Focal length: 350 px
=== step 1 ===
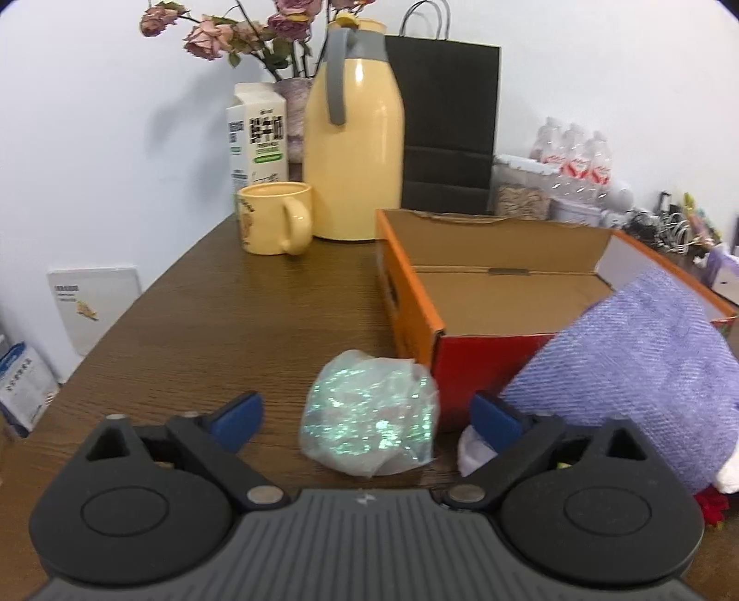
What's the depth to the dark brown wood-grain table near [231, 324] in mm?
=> In this image, the depth of the dark brown wood-grain table near [231, 324] is roughly 278 millimetres.
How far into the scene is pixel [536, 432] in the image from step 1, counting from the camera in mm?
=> Pixel [536, 432] in the image from step 1 has a depth from the camera of 81 millimetres.
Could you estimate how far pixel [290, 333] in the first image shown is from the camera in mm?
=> From where the picture was taken, pixel [290, 333] in the first image shown is about 271 millimetres away.
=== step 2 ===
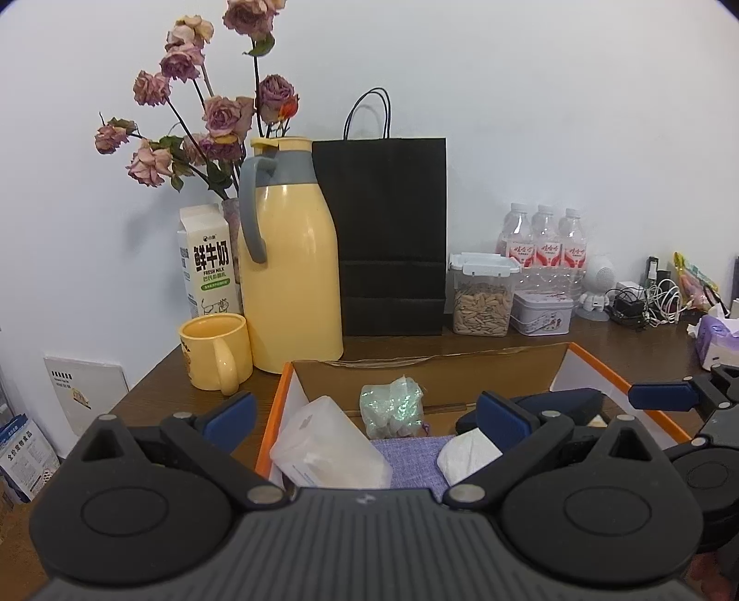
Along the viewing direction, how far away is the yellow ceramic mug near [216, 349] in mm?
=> Measured from the camera, the yellow ceramic mug near [216, 349] is 379 millimetres away.
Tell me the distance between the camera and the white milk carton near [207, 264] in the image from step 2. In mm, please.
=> The estimated depth of the white milk carton near [207, 264] in the image from step 2 from the camera is 492 millimetres.
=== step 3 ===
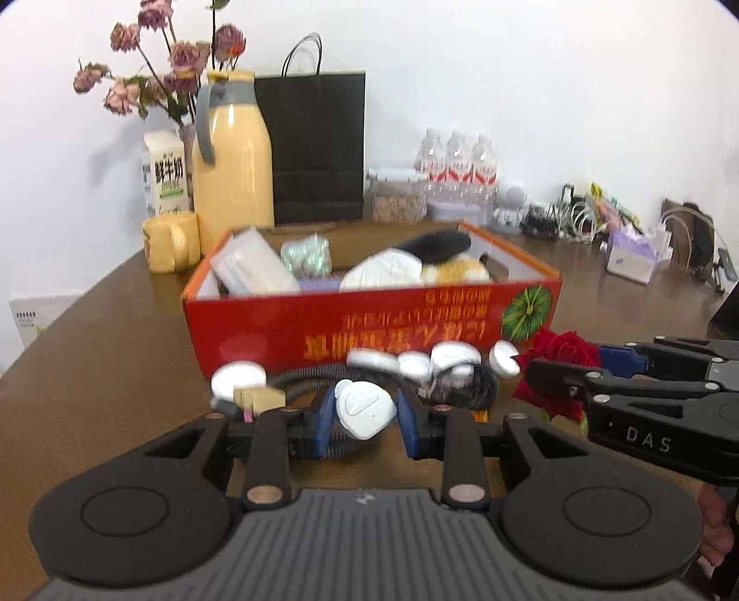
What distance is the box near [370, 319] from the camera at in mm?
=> As far as I can tell, the box near [370, 319] is 256 millimetres from the camera.
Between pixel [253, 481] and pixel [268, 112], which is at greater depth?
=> Between pixel [253, 481] and pixel [268, 112], the more distant from the lens is pixel [268, 112].
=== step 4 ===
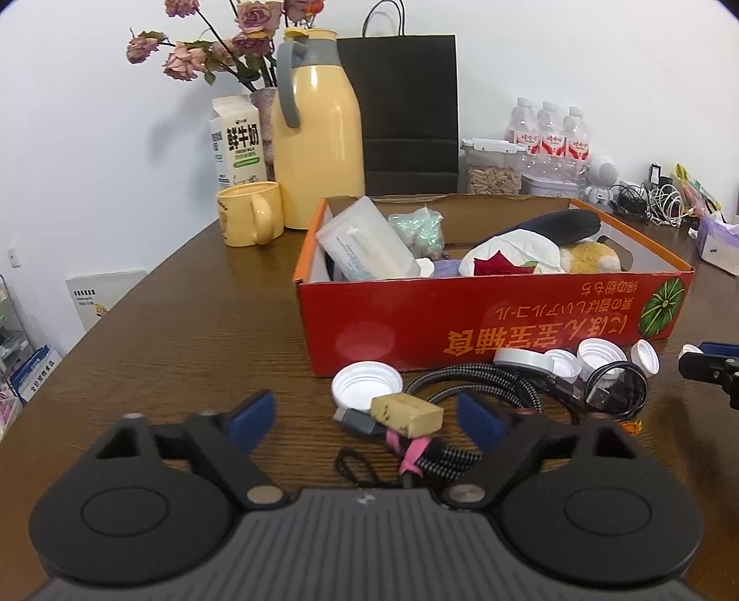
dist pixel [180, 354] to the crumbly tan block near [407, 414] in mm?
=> The straight-line distance between pixel [180, 354] and the crumbly tan block near [407, 414] is 204 millimetres.
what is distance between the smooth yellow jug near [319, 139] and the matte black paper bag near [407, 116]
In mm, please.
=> As the crow flies, the smooth yellow jug near [319, 139] to the matte black paper bag near [407, 116] is 192 millimetres.
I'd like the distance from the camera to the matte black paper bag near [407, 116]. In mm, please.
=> The matte black paper bag near [407, 116] has a depth from the camera of 526 millimetres.
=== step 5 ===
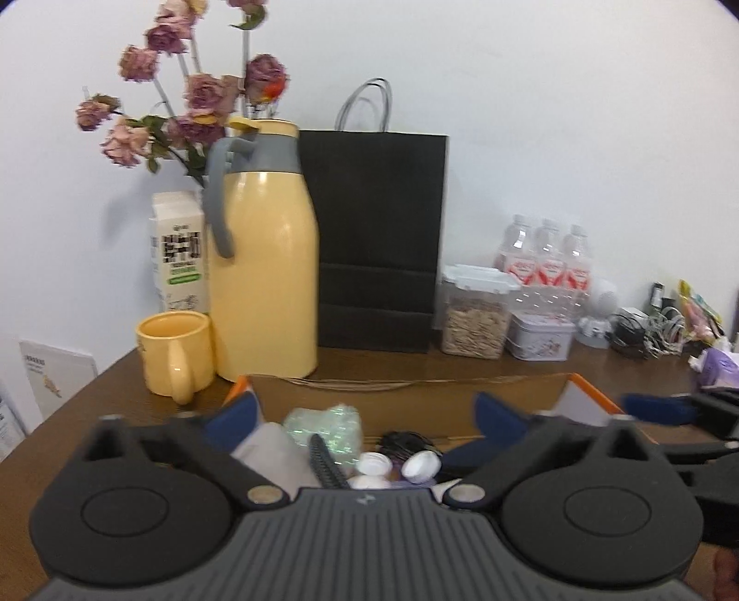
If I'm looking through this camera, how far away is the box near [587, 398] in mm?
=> The camera depth at the box near [587, 398] is 279 millimetres.
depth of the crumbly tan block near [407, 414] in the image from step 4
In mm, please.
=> Relative to the camera, the crumbly tan block near [407, 414] in the image from step 4 sits at a depth of 152 millimetres.
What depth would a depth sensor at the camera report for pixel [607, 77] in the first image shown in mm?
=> Pixel [607, 77] in the first image shown appears at a camera distance of 497 millimetres.
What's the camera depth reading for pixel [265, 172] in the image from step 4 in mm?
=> Looking through the camera, pixel [265, 172] in the image from step 4 is about 559 millimetres away.
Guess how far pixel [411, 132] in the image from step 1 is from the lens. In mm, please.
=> Pixel [411, 132] in the image from step 1 is at a depth of 510 millimetres.
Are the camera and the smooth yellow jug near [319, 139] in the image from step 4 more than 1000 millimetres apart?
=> no
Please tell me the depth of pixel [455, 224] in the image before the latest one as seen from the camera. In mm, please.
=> In camera coordinates, pixel [455, 224] in the image before the latest one has a depth of 399 millimetres.
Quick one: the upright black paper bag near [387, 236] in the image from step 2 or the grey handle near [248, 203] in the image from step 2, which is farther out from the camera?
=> Of the grey handle near [248, 203] in the image from step 2 and the upright black paper bag near [387, 236] in the image from step 2, the one with the larger depth is the upright black paper bag.
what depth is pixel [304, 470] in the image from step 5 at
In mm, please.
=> Pixel [304, 470] in the image from step 5 has a depth from the camera of 185 millimetres.
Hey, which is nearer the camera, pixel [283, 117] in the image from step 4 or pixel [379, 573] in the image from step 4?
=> Measured from the camera, the closer of pixel [283, 117] in the image from step 4 and pixel [379, 573] in the image from step 4 is pixel [379, 573] in the image from step 4.
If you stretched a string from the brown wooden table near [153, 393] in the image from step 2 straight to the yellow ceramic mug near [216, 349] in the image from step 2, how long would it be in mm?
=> Measured in 3D, the distance from the brown wooden table near [153, 393] in the image from step 2 to the yellow ceramic mug near [216, 349] in the image from step 2 is 132 millimetres.
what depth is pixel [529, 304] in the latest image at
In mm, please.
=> Pixel [529, 304] in the latest image appears at a camera distance of 555 millimetres.
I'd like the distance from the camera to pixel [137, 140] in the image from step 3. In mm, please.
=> Pixel [137, 140] in the image from step 3 appears at a camera distance of 618 millimetres.
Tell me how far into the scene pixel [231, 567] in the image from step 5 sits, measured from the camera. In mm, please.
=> The distance between the lens and pixel [231, 567] in the image from step 5 is 39 millimetres.
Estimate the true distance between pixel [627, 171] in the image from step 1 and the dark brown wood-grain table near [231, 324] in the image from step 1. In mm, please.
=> The actual distance between pixel [627, 171] in the image from step 1 and the dark brown wood-grain table near [231, 324] in the image from step 1 is close to 876 millimetres.
